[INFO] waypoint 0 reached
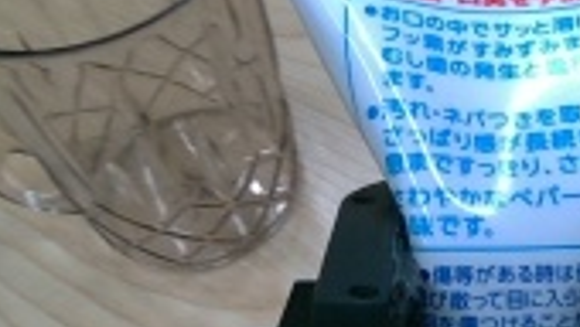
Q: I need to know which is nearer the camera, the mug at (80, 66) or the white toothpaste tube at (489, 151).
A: The white toothpaste tube.
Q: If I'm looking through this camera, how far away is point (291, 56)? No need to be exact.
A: 30 cm.
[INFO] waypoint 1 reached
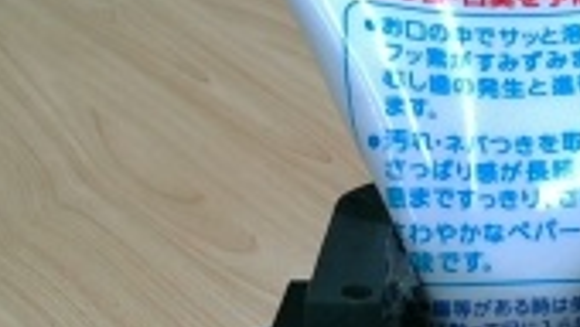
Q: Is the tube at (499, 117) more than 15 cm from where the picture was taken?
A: No.
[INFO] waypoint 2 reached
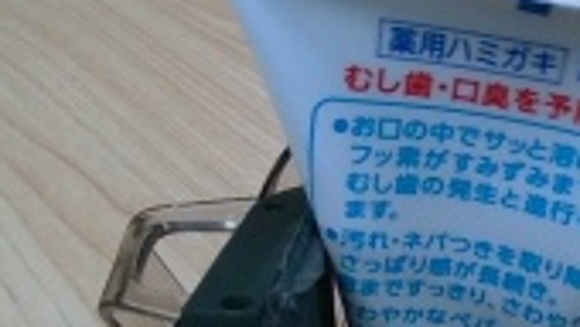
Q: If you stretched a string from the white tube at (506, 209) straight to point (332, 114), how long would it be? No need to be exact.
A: 2 cm.
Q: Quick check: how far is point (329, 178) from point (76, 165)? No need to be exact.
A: 21 cm.
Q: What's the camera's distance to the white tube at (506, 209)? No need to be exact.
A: 7 cm.
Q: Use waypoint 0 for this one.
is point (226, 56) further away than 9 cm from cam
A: Yes.
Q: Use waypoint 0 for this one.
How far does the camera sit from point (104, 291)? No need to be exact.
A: 25 cm.
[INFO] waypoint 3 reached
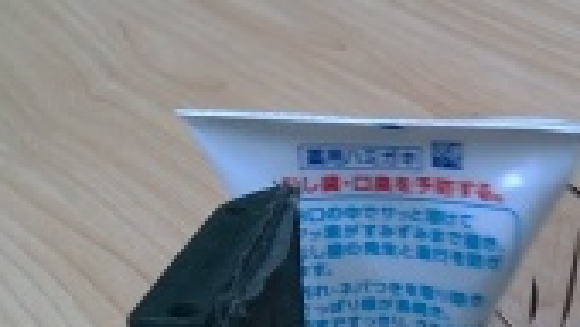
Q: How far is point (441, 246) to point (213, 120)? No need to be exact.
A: 4 cm.
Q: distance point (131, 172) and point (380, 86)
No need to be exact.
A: 12 cm.
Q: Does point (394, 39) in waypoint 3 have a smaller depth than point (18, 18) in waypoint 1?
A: Yes.
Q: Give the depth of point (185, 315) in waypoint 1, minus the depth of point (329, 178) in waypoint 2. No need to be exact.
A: 24 cm.
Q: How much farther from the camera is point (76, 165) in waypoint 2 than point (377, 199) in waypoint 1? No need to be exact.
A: 18 cm.
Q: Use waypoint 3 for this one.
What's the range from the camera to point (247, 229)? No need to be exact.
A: 9 cm.
